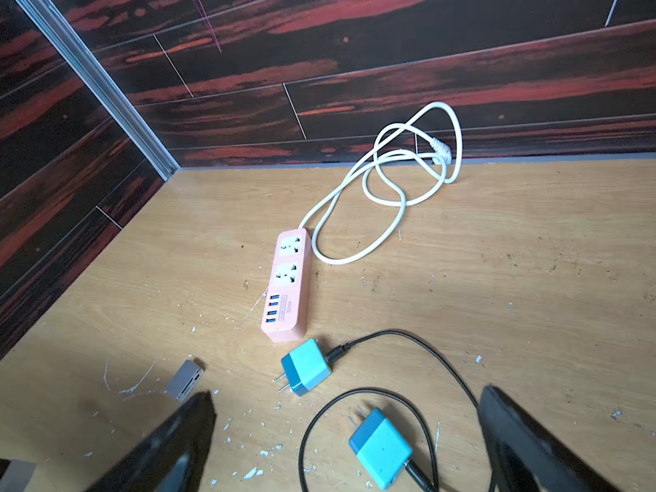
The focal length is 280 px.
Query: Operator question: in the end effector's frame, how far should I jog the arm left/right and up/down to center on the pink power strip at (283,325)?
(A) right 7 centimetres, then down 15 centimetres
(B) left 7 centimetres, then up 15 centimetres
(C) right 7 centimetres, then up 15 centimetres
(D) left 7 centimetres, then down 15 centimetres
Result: D
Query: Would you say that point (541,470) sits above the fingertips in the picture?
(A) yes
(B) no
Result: B
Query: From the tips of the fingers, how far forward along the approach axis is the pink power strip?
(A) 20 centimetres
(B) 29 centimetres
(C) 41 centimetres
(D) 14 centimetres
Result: A
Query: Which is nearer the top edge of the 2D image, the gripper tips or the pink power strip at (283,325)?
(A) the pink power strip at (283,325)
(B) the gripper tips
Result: A
